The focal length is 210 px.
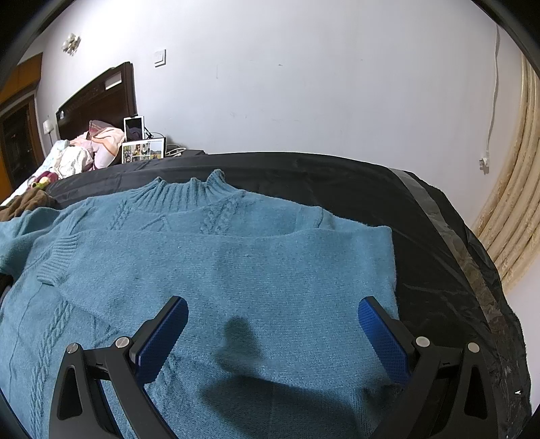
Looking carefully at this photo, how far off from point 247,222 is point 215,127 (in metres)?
0.831

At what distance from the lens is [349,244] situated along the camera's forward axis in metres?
0.184

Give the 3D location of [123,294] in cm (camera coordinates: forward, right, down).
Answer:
(13.4, -12.4, 4.6)

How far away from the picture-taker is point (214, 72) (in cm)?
65.5

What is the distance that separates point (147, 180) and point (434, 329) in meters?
0.429

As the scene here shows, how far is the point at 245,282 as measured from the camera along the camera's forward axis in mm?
154

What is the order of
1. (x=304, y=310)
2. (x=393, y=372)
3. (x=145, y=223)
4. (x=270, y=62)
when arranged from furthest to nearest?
(x=270, y=62) → (x=145, y=223) → (x=304, y=310) → (x=393, y=372)

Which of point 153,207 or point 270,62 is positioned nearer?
point 153,207

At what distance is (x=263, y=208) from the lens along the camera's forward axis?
9.06 inches

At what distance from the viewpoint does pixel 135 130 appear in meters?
0.745

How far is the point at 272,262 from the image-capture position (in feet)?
0.560

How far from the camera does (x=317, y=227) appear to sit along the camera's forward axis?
0.203m

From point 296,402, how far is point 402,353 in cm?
7.6

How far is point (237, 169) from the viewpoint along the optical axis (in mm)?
320

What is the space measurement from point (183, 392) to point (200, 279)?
8.7 cm

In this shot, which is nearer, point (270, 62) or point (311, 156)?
point (311, 156)

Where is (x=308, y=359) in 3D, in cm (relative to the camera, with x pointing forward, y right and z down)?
(11.2, 2.2, 7.4)
